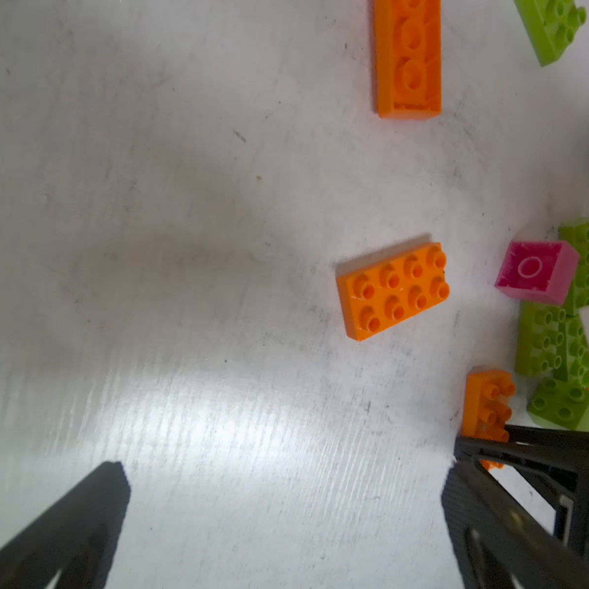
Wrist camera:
After a quarter turn to the left, which edge would the small pink plastic brick at 538,271 be closer to, the top or bottom?
Answer:
top
Camera's-eye view: which sideways move, left or right, would risk hitting the small pink plastic brick at 538,271?
Answer:
right
